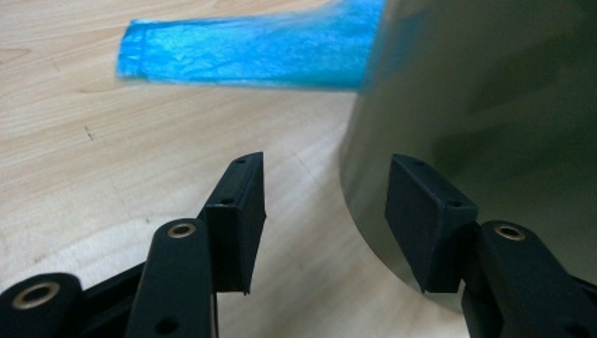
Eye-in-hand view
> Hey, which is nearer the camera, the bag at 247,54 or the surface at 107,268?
That would be the surface at 107,268.
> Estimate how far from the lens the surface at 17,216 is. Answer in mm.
Approximately 150 mm.
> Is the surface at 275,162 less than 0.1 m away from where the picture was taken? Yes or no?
No
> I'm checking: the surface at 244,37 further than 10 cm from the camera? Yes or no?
Yes
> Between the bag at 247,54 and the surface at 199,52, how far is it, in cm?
It's about 3.5 cm.
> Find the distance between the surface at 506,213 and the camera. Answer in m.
Around 0.094 m.
